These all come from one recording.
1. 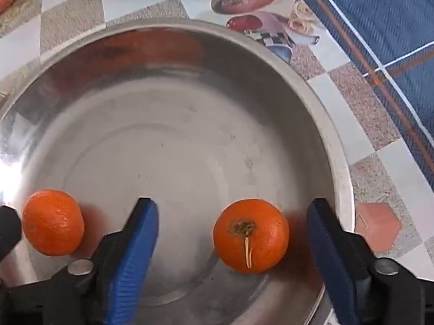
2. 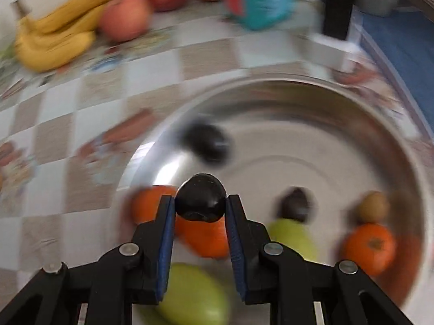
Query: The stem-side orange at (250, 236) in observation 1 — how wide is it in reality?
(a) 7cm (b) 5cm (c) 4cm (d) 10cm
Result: (c) 4cm
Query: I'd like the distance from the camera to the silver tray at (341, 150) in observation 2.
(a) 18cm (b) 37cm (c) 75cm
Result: (a) 18cm
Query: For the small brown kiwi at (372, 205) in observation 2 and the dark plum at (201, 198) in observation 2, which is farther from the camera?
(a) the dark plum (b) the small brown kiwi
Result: (b) the small brown kiwi
